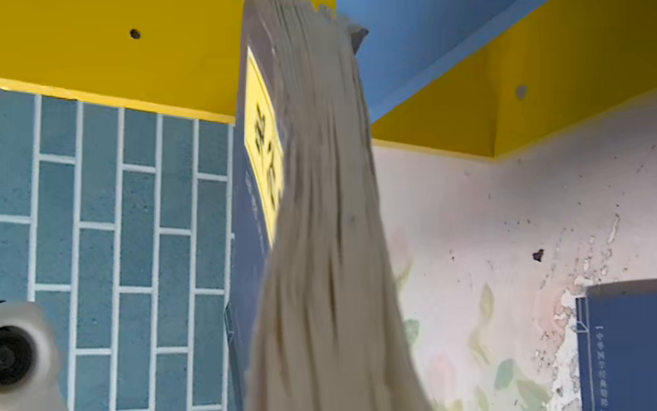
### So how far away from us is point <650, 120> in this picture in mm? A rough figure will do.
332mm.

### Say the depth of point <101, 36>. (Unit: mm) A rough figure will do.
322mm.

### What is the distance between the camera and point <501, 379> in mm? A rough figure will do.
415mm.

